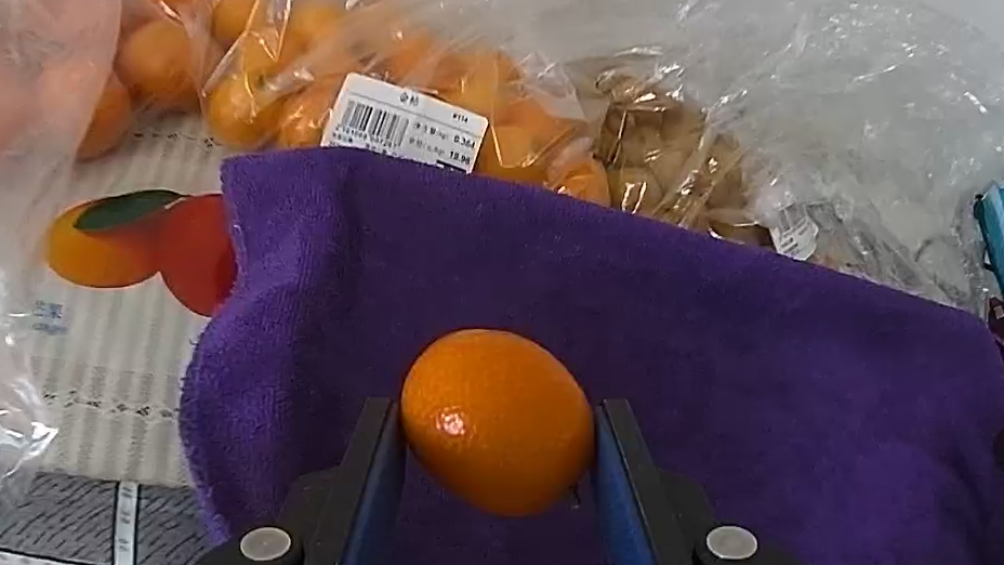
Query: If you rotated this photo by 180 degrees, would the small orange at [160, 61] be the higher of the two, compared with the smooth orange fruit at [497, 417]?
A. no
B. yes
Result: A
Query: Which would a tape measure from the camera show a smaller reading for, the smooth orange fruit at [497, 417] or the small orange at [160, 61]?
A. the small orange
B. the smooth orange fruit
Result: B
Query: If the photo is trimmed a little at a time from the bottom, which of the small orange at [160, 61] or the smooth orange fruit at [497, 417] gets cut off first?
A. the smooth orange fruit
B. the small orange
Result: A
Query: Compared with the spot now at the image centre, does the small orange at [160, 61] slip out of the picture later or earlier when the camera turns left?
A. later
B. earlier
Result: A
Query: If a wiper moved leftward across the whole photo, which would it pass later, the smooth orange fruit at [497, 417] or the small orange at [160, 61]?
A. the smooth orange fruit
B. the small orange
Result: B
